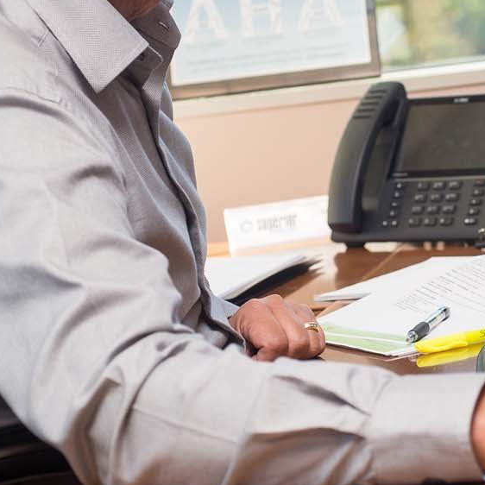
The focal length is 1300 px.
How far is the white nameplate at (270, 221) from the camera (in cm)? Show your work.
Opposite edges: (225, 232), (327, 218)
Actual size ≈ 15.9 cm
Apparent size = √((327 - 225)² + (232 - 218)²) = 103 px
Depth = focal length × actual size / apparent size = 1300 × 15.9 / 103 = 200.7 cm
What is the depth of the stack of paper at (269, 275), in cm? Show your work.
Opposite edges: (204, 268), (319, 260)
Actual size ≈ 15.0 cm
Apparent size = √((319 - 204)² + (268 - 260)²) = 115 px
Depth = focal length × actual size / apparent size = 1300 × 15.0 / 115 = 169.6 cm
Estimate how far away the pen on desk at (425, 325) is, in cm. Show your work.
Opposite edges: (406, 341), (449, 308)
Actual size ≈ 5.1 cm
Apparent size = √((449 - 406)² + (341 - 308)²) = 54 px
Depth = focal length × actual size / apparent size = 1300 × 5.1 / 54 = 122.8 cm
